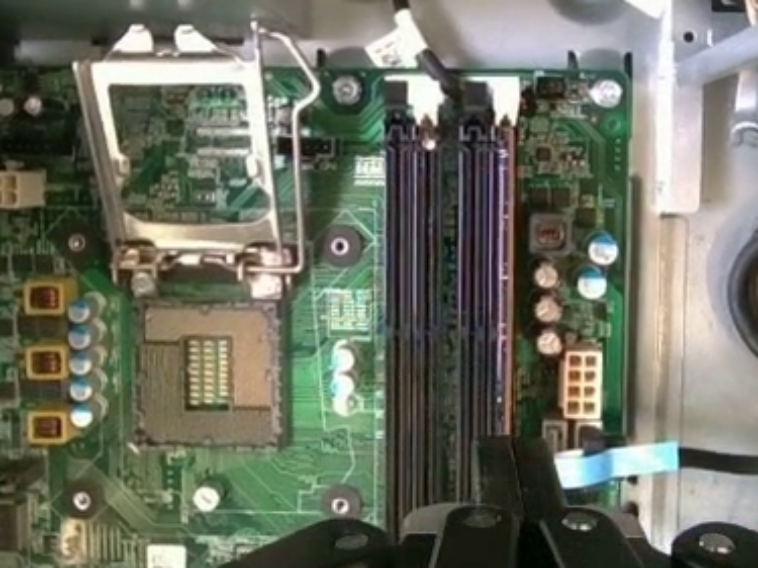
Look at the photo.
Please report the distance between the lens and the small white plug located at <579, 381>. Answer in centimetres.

Somewhere near 21.6 centimetres.

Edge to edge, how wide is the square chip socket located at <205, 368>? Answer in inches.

The square chip socket located at <205, 368>: about 1.6 inches.

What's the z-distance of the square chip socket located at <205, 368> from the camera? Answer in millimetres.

About 226 millimetres from the camera.

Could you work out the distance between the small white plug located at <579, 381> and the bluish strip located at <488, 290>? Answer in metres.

Best guess: 0.035 metres.

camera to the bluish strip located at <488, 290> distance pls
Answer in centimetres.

Depth: 21.8 centimetres.

